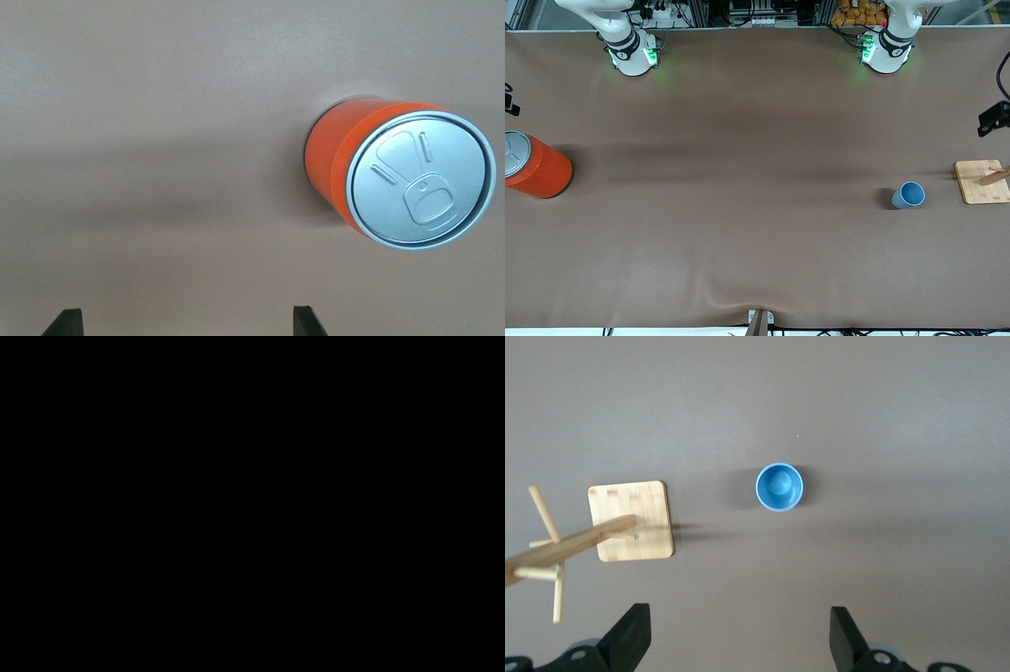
- What is the projected distance from the fingertips to the grey pull-tab lid @ <395, 177> along the approach direction?
[A] 64 millimetres [B] 125 millimetres [C] 481 millimetres [D] 245 millimetres
- [D]
- Report the horizontal and vertical correction that brings the gripper in line with the grey pull-tab lid @ <395, 177>.
[A] left by 222 millimetres; down by 38 millimetres [B] right by 222 millimetres; up by 38 millimetres [C] left by 222 millimetres; up by 38 millimetres [D] right by 222 millimetres; down by 38 millimetres
- [B]
